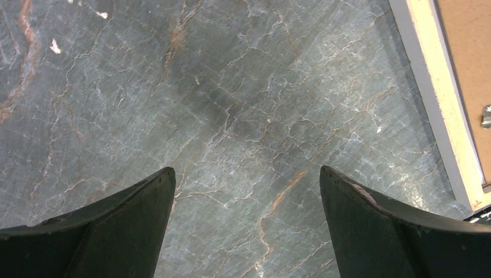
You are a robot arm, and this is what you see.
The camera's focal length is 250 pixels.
Prompt: find the forward offset of the brown board at (464, 14) from the fingertips along the gripper's pointing direction
Measure in m. Round it. Answer in JSON.
Response: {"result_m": 0.12}

Prompt: In this wrist-cam shot, is the brown board at (464, 14) right of the fingers? Answer in JSON.
Response: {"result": true}

